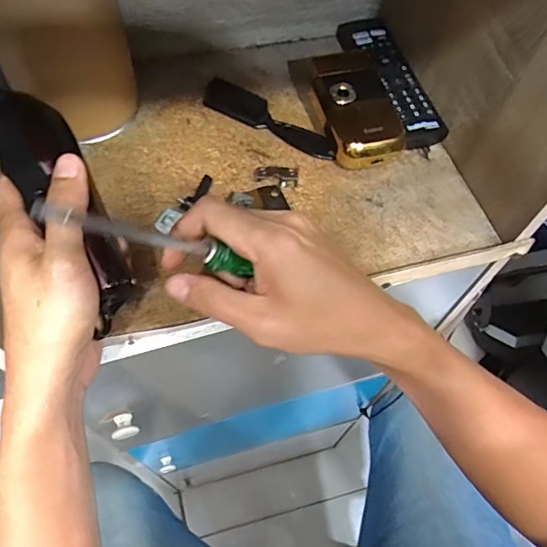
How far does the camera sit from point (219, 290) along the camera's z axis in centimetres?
28.8

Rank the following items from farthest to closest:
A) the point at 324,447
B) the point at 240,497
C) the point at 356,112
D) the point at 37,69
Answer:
the point at 240,497 → the point at 324,447 → the point at 356,112 → the point at 37,69

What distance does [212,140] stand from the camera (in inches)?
17.04

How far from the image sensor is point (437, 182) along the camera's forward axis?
41.8 centimetres

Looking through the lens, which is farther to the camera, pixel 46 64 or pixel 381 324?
pixel 46 64

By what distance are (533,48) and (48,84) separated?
1.154 ft

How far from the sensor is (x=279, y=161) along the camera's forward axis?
1.390 feet

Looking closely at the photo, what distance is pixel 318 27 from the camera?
0.498 meters

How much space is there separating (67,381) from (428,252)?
0.278 meters

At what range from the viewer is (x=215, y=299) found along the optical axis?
0.941ft

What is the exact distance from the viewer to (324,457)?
1.133m

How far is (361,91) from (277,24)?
0.140 m

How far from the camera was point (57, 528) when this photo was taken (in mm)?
277

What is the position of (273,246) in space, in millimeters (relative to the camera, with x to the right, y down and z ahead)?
(0, -15, 265)

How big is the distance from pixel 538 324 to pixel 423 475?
2.274ft

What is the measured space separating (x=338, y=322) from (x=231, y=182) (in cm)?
18.6

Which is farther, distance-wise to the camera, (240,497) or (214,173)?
(240,497)

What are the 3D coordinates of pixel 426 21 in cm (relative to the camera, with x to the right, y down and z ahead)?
(13.7, -22.5, 42.3)

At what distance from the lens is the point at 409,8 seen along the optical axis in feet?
1.441

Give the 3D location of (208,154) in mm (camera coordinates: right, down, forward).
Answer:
(-58, -107, 423)

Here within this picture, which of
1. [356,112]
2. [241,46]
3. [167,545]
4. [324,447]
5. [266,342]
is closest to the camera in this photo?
[266,342]

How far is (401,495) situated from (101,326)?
457 mm
